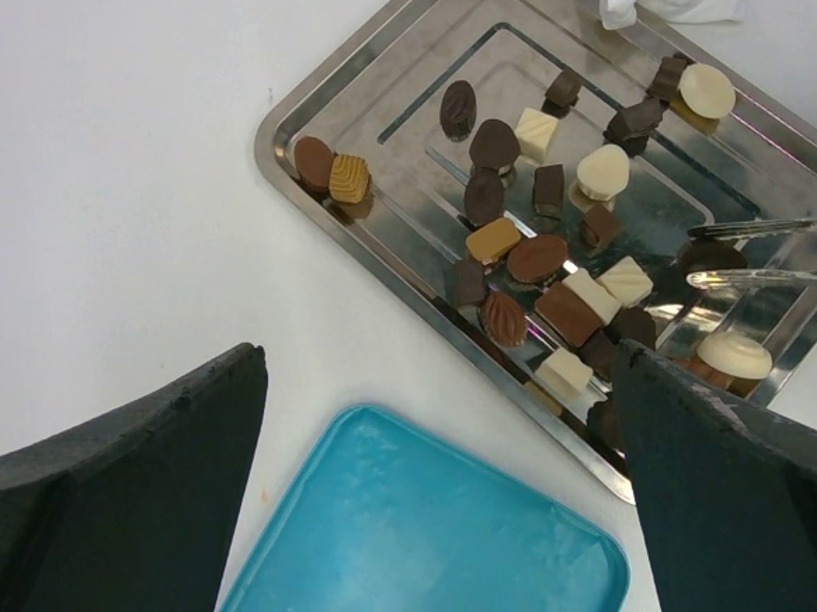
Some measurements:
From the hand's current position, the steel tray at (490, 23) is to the right.
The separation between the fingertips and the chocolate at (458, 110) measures 11 inches.
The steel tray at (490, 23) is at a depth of 17 inches.
